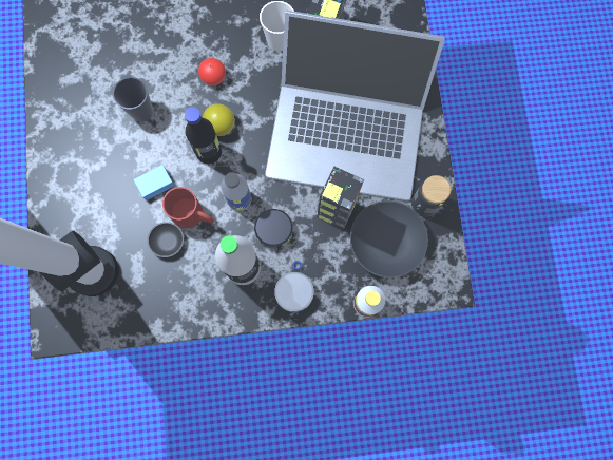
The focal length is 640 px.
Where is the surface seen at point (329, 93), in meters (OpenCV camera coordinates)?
(0.055, -0.322, 1.498)

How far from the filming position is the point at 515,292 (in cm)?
229.7

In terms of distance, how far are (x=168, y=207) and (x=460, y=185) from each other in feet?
4.30

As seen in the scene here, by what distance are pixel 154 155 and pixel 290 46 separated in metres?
0.40

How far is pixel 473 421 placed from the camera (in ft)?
7.24

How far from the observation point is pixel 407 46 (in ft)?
4.45

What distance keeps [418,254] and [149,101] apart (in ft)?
2.26

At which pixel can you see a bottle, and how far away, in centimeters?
[202, 137], 132.5 centimeters

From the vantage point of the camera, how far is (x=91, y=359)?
2238mm

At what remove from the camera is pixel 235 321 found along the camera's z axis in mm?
1406

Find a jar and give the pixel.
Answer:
(430,195)

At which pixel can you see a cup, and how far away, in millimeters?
[274,23], 1514 millimeters

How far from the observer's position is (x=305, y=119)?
1487 millimetres

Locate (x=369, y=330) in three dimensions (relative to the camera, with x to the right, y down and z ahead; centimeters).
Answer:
(22.5, 35.7, 226.5)

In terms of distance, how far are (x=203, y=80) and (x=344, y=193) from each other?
1.541ft

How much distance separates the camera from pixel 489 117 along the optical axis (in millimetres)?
2429

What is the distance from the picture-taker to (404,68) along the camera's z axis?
140.3cm
